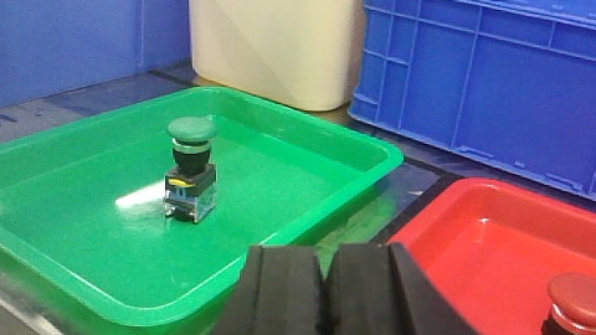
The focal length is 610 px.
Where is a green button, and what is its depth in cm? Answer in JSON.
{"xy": [184, 128], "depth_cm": 46.0}
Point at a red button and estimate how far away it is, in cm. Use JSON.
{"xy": [585, 298], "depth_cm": 31.8}
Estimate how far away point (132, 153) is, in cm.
58.3
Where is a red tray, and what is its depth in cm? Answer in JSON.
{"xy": [491, 240], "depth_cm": 50.3}
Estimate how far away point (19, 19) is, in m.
0.631
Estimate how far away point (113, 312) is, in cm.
33.8
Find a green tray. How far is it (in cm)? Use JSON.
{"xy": [66, 196], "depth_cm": 50.2}
